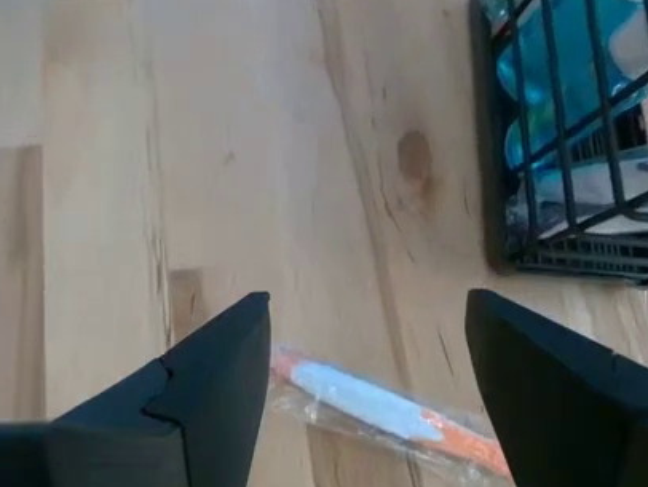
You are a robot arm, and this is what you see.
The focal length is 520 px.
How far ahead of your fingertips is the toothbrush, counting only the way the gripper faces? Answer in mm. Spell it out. sixty millimetres
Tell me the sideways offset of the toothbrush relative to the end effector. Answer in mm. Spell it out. right: thirteen millimetres
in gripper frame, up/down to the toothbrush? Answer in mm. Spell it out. down: eighty-one millimetres
